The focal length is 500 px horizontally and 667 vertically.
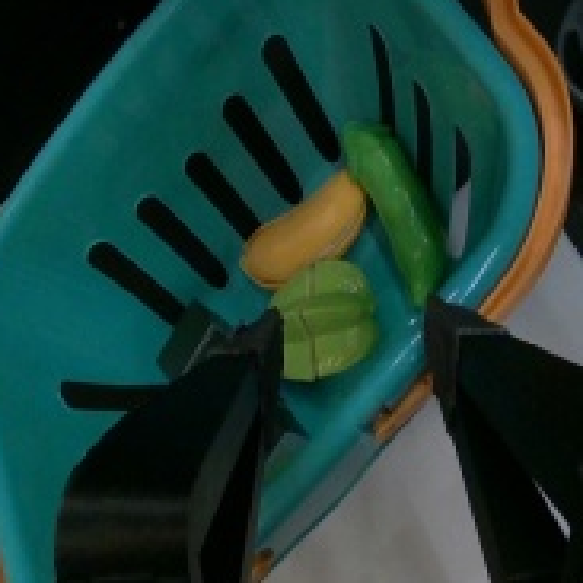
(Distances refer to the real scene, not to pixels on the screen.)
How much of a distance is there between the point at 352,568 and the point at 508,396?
0.193m

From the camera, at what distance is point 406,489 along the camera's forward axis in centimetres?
25.8

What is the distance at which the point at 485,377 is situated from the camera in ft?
0.336

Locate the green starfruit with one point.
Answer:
[323, 326]

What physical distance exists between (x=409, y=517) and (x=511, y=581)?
162 millimetres

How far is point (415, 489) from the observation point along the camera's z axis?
25.6cm

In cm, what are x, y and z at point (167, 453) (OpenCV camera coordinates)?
(-1.9, 1.9, 8.1)

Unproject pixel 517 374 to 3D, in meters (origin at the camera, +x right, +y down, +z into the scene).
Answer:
(0.044, 0.012, 0.094)

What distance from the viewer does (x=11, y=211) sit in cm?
27.5

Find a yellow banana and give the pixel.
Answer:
(304, 230)

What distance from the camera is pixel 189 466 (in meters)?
0.078

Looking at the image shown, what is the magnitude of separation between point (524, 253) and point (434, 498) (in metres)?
0.122

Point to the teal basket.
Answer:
(144, 179)

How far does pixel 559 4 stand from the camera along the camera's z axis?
0.942ft

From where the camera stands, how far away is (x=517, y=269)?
0.168 m

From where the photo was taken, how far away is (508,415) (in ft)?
0.305

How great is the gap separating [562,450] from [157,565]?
0.061 meters

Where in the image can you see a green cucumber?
(403, 205)
